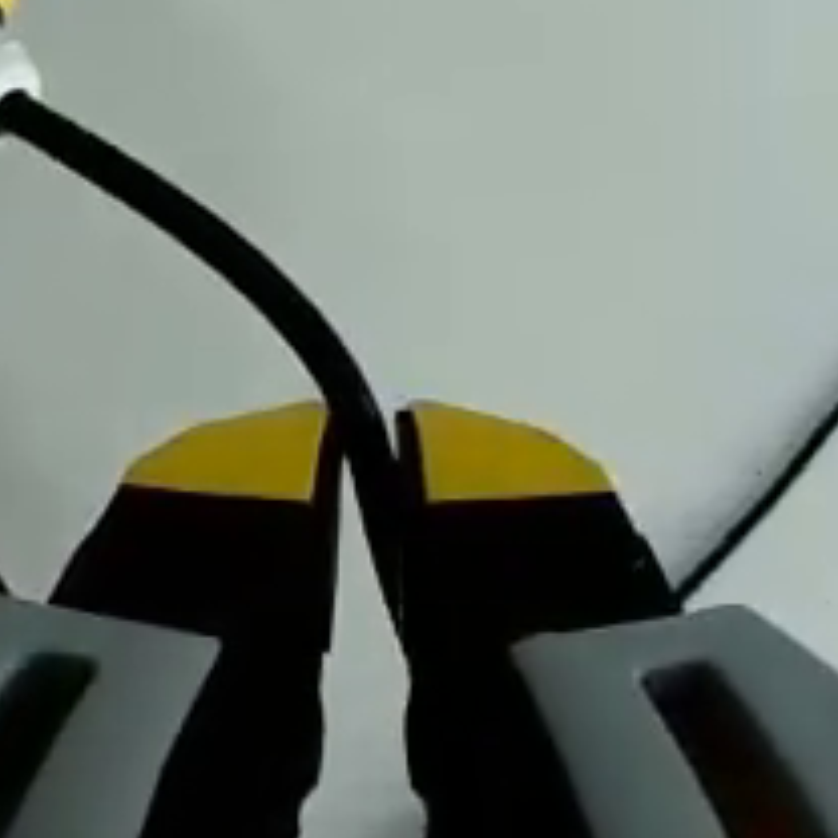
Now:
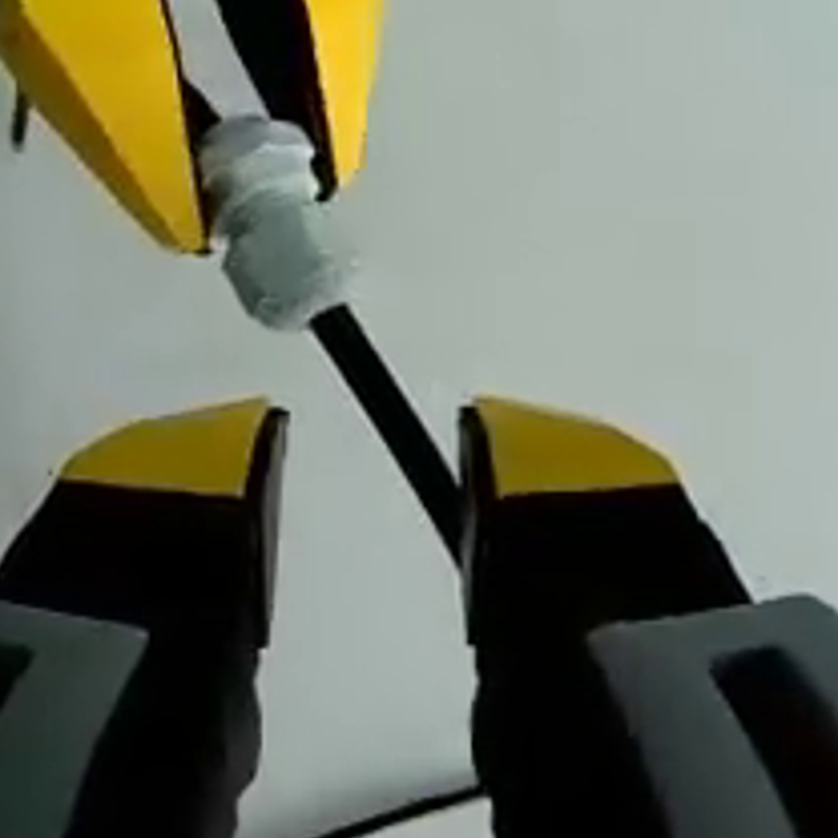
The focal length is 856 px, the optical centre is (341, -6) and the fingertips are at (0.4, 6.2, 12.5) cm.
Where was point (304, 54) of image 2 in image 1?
out of view
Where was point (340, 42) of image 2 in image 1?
out of view
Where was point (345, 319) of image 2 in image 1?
[33, 107]
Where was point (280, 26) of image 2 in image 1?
out of view
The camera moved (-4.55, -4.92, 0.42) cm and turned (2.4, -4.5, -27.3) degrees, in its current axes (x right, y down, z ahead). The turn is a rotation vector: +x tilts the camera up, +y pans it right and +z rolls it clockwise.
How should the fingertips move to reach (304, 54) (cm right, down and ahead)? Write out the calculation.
Same point in image 1: out of view, so can't triangulate
Estimated depth ≈ 13.8 cm
Right of the camera = (x - centre x) · depth / focal length = (304 - 341) · 13.8 / 856 = -0.6 cm
Down from the camera = (y - centre y) · depth / focal length = (54 - (-6)) · 13.8 / 856 = 1.0 cm
Offset = (right, down, depth) - fingertips = (-0.6, 1.0, 13.8) - (0.4, 6.2, 12.5) = (-1.0, -5.2, 1.3) cm
Between the fingers? no
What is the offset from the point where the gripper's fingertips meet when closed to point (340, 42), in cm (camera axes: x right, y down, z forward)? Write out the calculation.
Same point in image 1: out of view, so can't triangulate
Estimated depth ≈ 13.8 cm
Right of the camera = (x - centre x) · depth / focal length = (340 - 341) · 13.8 / 856 = 0.0 cm
Down from the camera = (y - centre y) · depth / focal length = (42 - (-6)) · 13.8 / 856 = 0.8 cm
Offset = (right, down, depth) - fingertips = (0.0, 0.8, 13.8) - (0.4, 6.2, 12.5) = (-0.4, -5.4, 1.3) cm
Between the fingers? no
